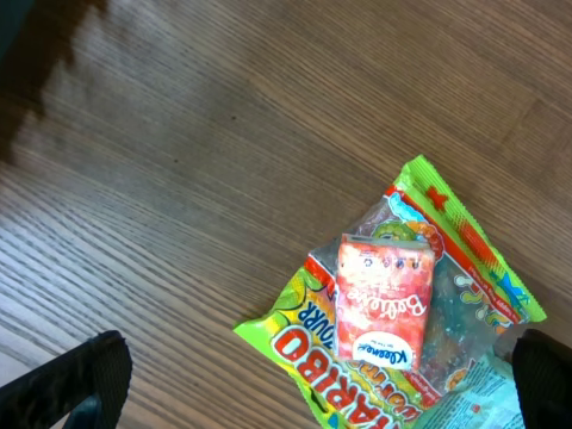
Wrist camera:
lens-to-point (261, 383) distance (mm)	276
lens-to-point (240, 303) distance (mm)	267
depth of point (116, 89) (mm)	249
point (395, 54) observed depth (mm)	241
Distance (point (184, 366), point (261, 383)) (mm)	55
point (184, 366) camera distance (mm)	275
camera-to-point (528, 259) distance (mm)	257
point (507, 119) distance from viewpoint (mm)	244
